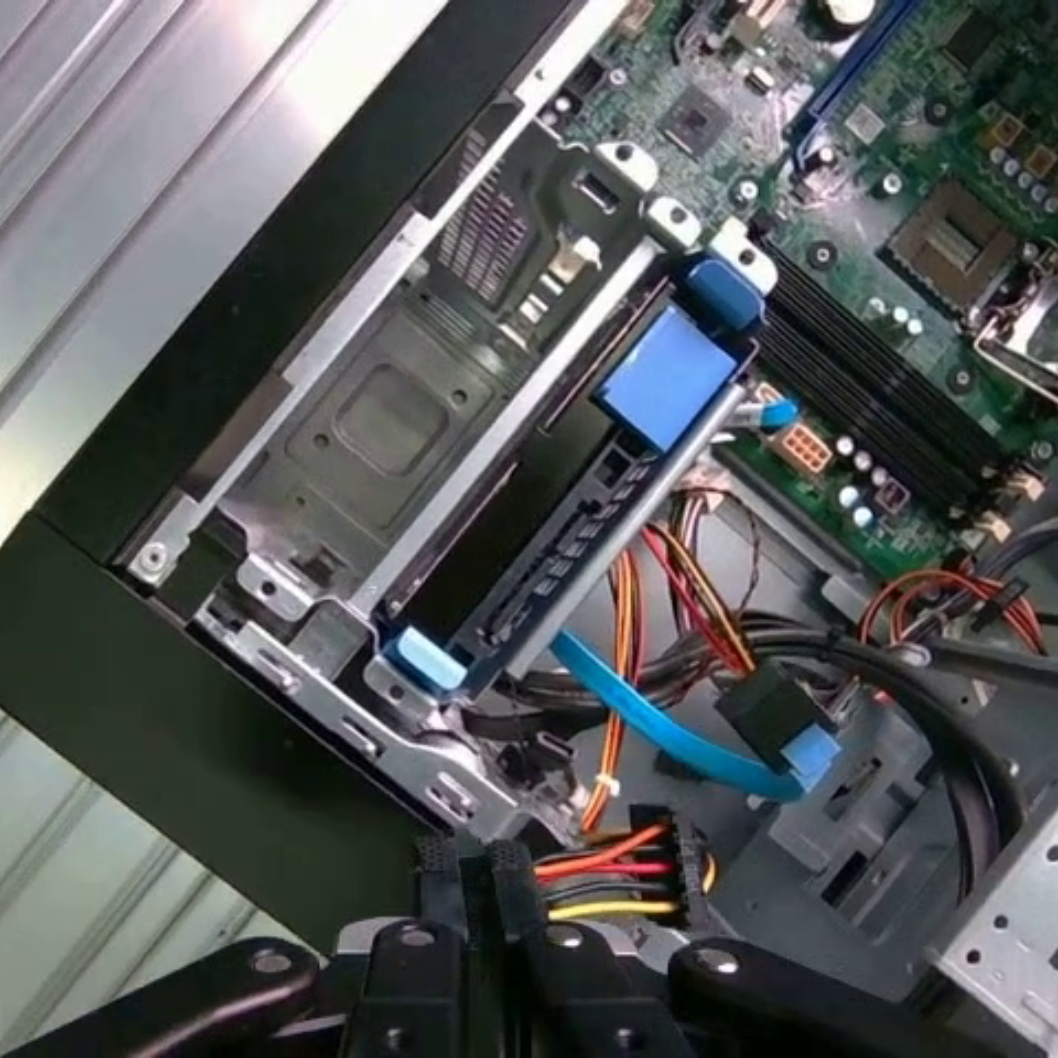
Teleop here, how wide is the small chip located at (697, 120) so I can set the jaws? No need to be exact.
2 cm
